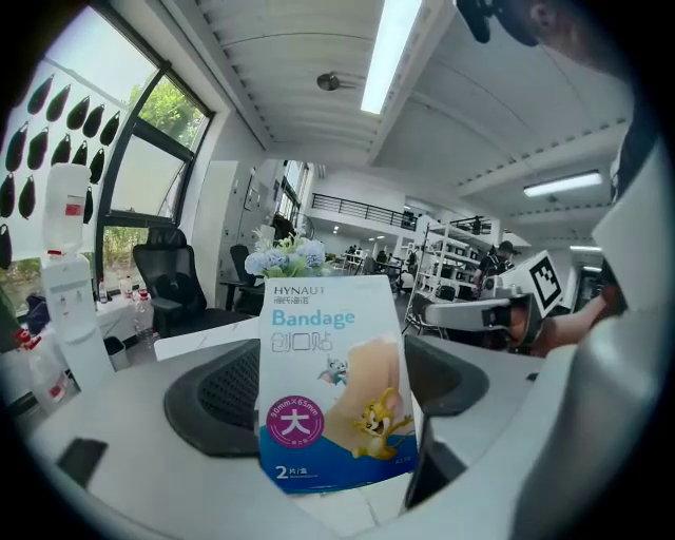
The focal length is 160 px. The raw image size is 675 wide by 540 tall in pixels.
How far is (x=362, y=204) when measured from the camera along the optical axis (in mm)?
4744

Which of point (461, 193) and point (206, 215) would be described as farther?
point (461, 193)

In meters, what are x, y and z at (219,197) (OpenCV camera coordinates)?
(-1.235, -0.729, 1.405)

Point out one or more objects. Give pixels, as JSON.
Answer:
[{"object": "package", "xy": [331, 389]}]

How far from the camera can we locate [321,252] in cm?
33.6

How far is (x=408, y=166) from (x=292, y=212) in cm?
353.3

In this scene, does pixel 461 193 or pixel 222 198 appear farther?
pixel 461 193

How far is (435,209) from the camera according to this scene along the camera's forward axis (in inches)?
194.88

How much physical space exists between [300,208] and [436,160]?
3912 mm

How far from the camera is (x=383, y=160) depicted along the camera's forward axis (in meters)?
2.503

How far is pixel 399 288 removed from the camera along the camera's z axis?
4.226 meters

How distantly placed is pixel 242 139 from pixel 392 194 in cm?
439.4

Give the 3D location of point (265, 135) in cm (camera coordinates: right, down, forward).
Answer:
(-121.6, -226.3, 216.4)

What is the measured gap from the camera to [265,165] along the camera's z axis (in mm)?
2663

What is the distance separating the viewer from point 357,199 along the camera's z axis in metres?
4.749

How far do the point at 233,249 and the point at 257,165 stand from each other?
2.080m

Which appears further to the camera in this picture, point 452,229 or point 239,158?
point 452,229

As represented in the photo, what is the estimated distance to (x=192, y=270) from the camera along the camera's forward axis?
104.4 cm
